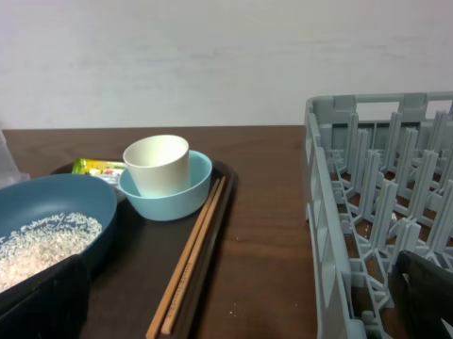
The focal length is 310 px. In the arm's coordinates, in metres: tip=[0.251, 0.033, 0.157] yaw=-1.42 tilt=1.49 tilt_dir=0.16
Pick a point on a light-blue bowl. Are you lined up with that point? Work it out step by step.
Light-blue bowl: pixel (160, 208)
Going straight down, the gripper lands: below the image
Error right in the image ~ -0.102 m
Error up in the image ~ 0.222 m
Image right, in the arm's axes = (cos(yaw), sin(yaw)) = (cos(-1.42), sin(-1.42)) = (0.150, -0.989)
Image up, in the arm's axes = (-sin(yaw), cos(yaw)) = (0.989, 0.150)
Move = error right * image right + error up * image up = -0.102 * (0.150, -0.989) + 0.222 * (0.989, 0.150) = (0.204, 0.134) m
Goal = tip + move = (0.251, 0.033) + (0.204, 0.134) = (0.455, 0.167) m
Distance to move = sqrt(0.204**2 + 0.134**2) = 0.244 m
Lined up (within 0.02 m)? 0.244 >= 0.02, so no
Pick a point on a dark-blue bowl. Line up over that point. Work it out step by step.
Dark-blue bowl: pixel (40, 198)
Going straight down, the gripper lands: below the image
Error right in the image ~ -0.273 m
Error up in the image ~ 0.262 m
Image right, in the arm's axes = (cos(yaw), sin(yaw)) = (cos(-1.42), sin(-1.42)) = (0.150, -0.989)
Image up, in the arm's axes = (-sin(yaw), cos(yaw)) = (0.989, 0.150)
Move = error right * image right + error up * image up = -0.273 * (0.150, -0.989) + 0.262 * (0.989, 0.150) = (0.218, 0.309) m
Goal = tip + move = (0.251, 0.033) + (0.218, 0.309) = (0.469, 0.342) m
Distance to move = sqrt(0.218**2 + 0.309**2) = 0.378 m
Lined up before moving (within 0.02 m)? 0.378 >= 0.02, so no
